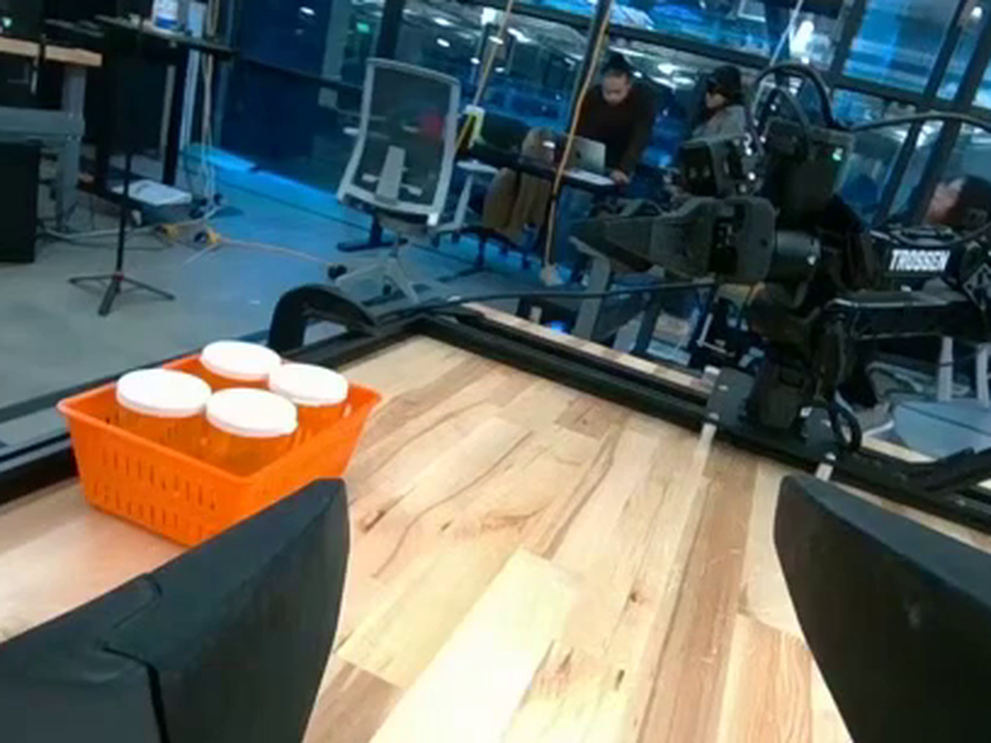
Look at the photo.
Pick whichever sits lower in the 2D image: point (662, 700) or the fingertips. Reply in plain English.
In the 2D image, point (662, 700) appears lower than the fingertips.
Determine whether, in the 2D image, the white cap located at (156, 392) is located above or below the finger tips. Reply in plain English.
In the 2D image, the white cap located at (156, 392) is above the finger tips.
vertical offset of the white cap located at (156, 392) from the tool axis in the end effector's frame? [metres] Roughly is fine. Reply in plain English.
You'd move 0.09 m down.
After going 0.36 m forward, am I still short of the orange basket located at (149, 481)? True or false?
False
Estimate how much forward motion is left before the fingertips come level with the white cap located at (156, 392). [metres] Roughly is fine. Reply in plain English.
0.27 m.
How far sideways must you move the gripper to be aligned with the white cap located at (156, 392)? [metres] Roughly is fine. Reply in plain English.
That's 0.18 m left.
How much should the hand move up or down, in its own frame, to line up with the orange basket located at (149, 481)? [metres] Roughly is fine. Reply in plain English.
Move 0.12 m down.
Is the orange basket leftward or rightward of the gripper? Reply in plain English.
Confirmed: left.
